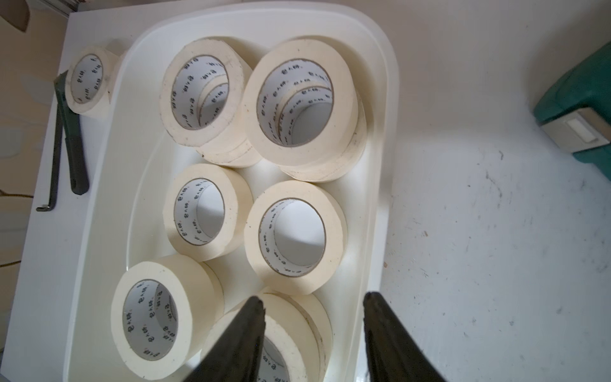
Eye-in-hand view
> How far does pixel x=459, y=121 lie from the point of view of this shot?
About 23.3 centimetres.
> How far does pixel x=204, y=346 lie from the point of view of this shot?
About 21.9 centimetres.
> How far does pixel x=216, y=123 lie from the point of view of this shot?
About 22.9 centimetres.
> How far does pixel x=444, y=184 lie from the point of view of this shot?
About 23.3 centimetres.
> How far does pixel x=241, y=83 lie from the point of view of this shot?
About 22.8 centimetres.
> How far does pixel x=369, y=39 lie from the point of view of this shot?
About 17.9 centimetres.
